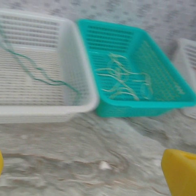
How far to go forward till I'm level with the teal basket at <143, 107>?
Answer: 21.7cm
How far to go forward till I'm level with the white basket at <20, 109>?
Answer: 15.1cm
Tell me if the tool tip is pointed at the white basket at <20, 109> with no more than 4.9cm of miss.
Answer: No
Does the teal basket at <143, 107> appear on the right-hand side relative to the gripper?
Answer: Yes
